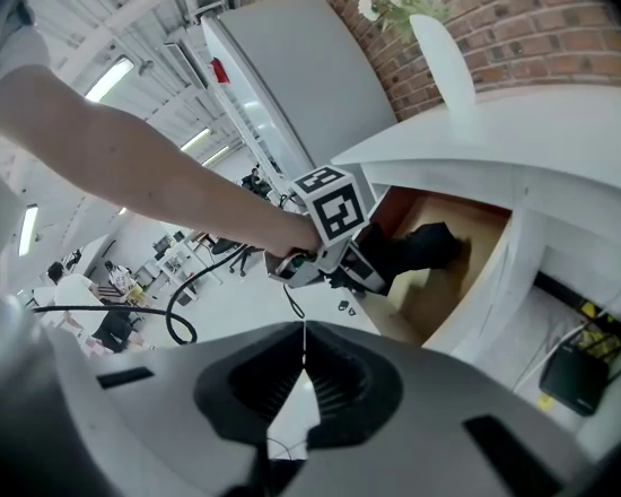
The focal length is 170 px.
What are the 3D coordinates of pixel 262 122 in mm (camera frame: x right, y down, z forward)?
(-214, -561, 629)

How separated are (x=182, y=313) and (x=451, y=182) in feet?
9.552

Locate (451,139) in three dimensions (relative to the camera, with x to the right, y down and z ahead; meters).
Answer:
(0.152, -0.113, 0.131)

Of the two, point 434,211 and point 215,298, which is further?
point 215,298

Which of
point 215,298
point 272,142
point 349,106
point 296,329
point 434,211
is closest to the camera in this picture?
point 296,329

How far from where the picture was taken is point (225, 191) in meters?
0.156

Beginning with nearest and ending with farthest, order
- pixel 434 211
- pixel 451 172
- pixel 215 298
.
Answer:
pixel 451 172 → pixel 434 211 → pixel 215 298

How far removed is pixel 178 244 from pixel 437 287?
7.789ft

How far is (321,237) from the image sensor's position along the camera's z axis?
0.640ft

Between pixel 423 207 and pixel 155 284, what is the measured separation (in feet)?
17.969

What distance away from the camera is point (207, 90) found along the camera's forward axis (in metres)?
2.085

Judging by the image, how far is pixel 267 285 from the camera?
158.8 centimetres

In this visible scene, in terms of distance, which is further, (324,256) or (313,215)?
(324,256)

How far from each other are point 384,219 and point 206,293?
8.145ft

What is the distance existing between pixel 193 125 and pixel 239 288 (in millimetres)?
3934

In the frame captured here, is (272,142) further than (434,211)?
Yes

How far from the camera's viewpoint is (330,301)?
1.059 m

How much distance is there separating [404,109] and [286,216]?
2.927 ft

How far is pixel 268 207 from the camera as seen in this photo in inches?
7.23

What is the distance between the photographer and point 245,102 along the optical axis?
625 millimetres

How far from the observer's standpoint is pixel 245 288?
1730 millimetres

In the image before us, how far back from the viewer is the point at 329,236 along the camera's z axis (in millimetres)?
193

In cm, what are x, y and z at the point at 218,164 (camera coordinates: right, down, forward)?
(-266.1, -239.5, 418.9)
